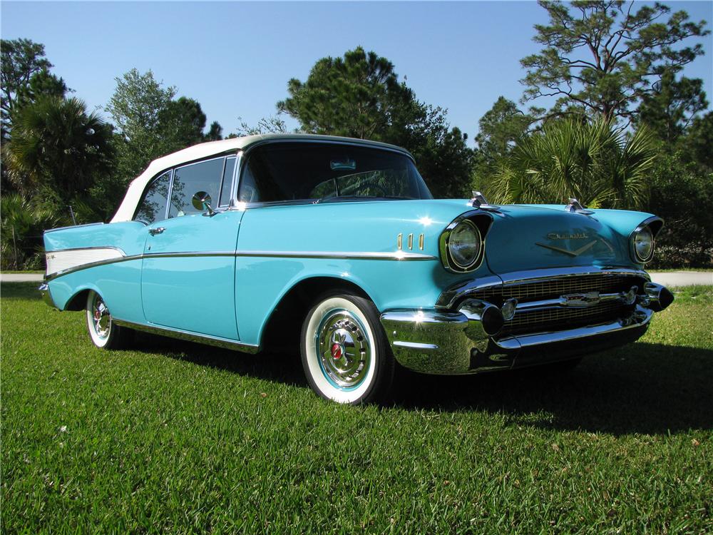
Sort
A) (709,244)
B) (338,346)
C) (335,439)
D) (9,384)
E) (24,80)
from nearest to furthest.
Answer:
(335,439), (338,346), (9,384), (709,244), (24,80)

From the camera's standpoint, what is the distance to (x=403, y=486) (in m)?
2.26

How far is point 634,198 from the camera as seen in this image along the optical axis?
10992 millimetres

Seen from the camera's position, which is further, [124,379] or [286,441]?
[124,379]

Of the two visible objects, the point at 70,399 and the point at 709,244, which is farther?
the point at 709,244

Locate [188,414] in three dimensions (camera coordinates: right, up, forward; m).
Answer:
(-0.87, -0.77, 3.14)

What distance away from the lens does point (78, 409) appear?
127 inches

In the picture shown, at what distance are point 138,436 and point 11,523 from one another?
2.60 ft

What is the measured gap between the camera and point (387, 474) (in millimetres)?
2354

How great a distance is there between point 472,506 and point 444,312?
0.90 meters

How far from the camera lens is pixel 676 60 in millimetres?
28844

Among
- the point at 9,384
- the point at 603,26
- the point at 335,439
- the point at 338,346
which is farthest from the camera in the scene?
the point at 603,26

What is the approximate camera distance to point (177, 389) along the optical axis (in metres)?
3.68

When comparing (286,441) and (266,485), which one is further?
(286,441)

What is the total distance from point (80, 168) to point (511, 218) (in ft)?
60.3

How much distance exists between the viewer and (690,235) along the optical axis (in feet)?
52.1

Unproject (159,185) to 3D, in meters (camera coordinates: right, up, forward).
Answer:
(-1.59, 0.66, 4.86)

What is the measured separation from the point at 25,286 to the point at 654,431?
12.2 metres

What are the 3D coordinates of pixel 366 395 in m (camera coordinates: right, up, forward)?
(0.05, -0.67, 3.15)

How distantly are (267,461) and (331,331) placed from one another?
972 millimetres

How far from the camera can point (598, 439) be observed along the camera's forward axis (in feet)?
9.00

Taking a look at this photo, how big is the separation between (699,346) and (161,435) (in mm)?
4264

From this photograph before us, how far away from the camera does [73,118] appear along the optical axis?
1806 cm
